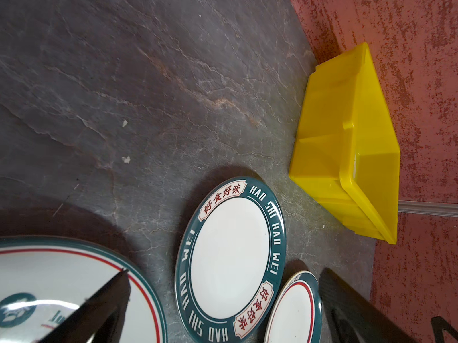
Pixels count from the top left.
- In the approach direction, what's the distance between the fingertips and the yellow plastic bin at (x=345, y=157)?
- 17.6 cm
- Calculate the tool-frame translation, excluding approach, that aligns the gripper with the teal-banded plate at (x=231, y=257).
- Right 0.8 cm, then down 10.9 cm
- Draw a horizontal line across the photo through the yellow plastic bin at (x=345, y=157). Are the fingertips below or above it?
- Below
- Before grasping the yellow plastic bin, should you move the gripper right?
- Yep
